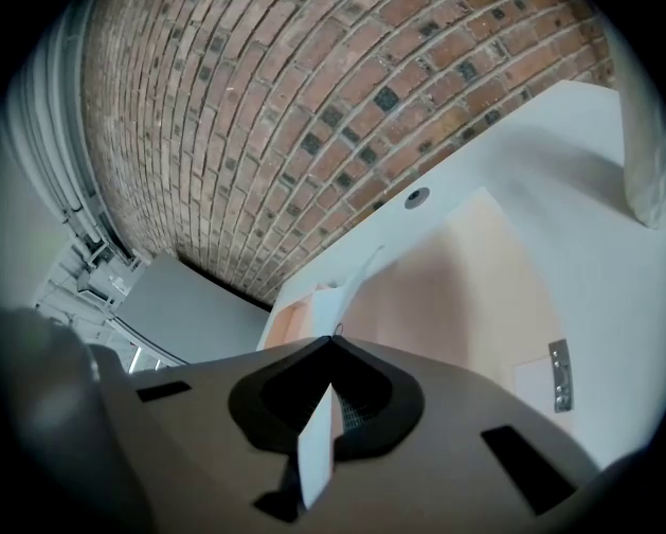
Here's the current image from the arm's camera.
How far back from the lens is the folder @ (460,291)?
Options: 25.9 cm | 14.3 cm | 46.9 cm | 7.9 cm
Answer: 14.3 cm
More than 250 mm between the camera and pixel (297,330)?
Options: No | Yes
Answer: Yes
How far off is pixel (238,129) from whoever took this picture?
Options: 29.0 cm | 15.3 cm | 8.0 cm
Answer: 29.0 cm
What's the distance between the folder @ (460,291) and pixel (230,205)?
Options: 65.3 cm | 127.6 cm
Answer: 65.3 cm
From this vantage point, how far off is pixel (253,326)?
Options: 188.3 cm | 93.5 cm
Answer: 93.5 cm
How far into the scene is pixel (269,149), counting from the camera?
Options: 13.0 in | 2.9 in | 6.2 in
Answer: 13.0 in
